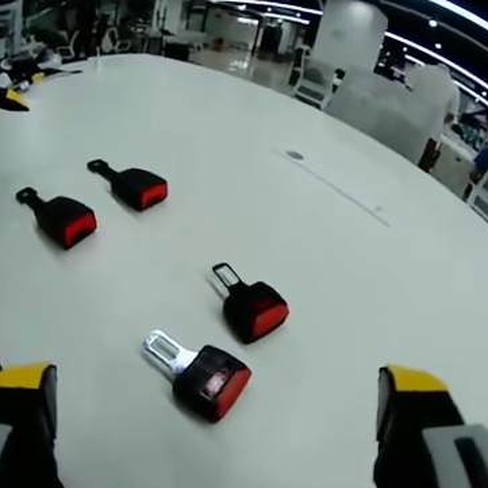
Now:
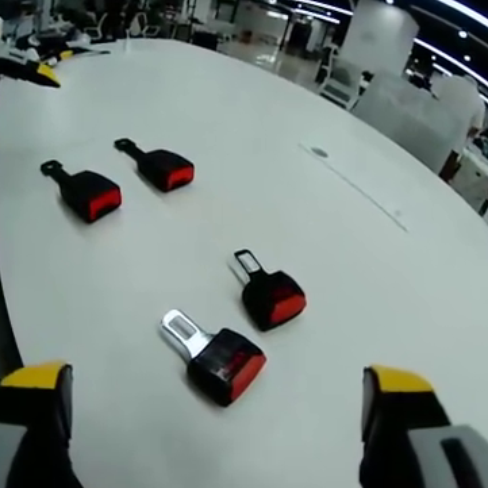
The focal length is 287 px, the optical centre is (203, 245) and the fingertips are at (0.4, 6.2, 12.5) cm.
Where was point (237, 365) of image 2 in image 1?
[221, 382]
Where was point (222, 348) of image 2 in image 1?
[206, 365]
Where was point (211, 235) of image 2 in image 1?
[189, 250]
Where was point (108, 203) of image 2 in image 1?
[84, 228]
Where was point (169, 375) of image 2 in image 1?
[155, 395]
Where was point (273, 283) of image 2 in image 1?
[254, 294]
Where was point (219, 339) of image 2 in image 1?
[202, 357]
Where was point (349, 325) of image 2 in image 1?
[336, 328]
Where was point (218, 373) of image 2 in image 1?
[203, 392]
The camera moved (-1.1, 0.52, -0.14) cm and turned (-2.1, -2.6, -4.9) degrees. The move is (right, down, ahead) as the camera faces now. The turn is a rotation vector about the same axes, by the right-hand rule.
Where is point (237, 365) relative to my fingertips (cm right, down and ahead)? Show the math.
Same point in image 1: (221, 382)
Lens distortion: too large to triangulate
Depth: about 19.7 cm
Right of the camera: about 2.5 cm
Down from the camera: about 8.8 cm
Offset = (right, down, depth) - fingertips = (2.5, 8.8, 19.7) - (0.4, 6.2, 12.5) = (2.1, 2.6, 7.2) cm
Would closing now pinch that exact spot? no
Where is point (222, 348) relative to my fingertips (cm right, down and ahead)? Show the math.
Same point in image 1: (206, 365)
Lens distortion: too large to triangulate
Depth: about 20.7 cm
Right of the camera: about 1.4 cm
Down from the camera: about 7.7 cm
Offset = (right, down, depth) - fingertips = (1.4, 7.7, 20.7) - (0.4, 6.2, 12.5) = (1.0, 1.5, 8.2) cm
Would closing now pinch that exact spot? no
